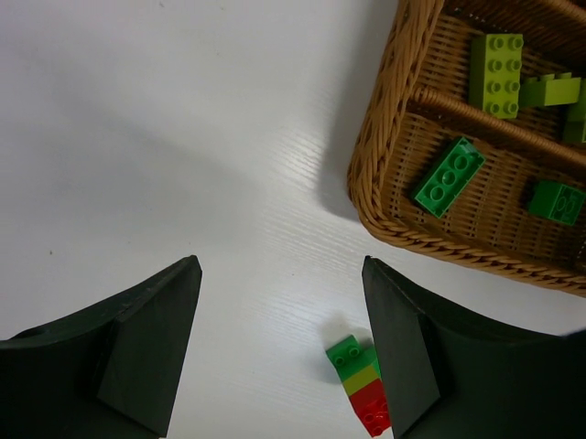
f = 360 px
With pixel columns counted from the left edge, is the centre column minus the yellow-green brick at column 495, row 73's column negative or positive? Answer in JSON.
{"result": "negative"}
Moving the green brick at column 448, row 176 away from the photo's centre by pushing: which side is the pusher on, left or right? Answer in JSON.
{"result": "left"}
